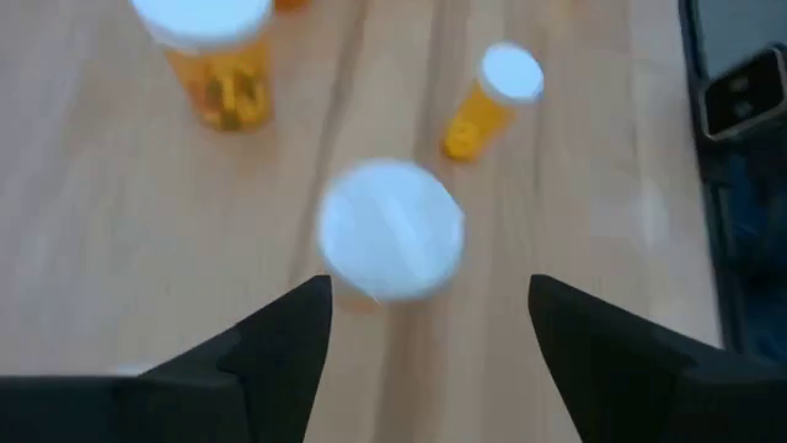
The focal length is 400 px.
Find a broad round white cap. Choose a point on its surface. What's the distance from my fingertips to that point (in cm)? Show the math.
Where the fingertips would meet: at (433, 295), depth ≈ 11.0 cm
Broad round white cap: at (392, 229), depth ≈ 12.1 cm
Ahead = object depth - fingertip depth = 12.1 - 11.0 = 1.1 cm
Right of the fingertips ≈ -1.1 cm
Down from the fingertips ≈ -1.8 cm
Distance = √(ahead² + right² + down²) = √(1.1² + (-1.1)² + (-1.8)²) = 2.4 cm
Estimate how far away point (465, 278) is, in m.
0.192
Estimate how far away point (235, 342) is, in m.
0.068
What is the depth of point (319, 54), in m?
0.212
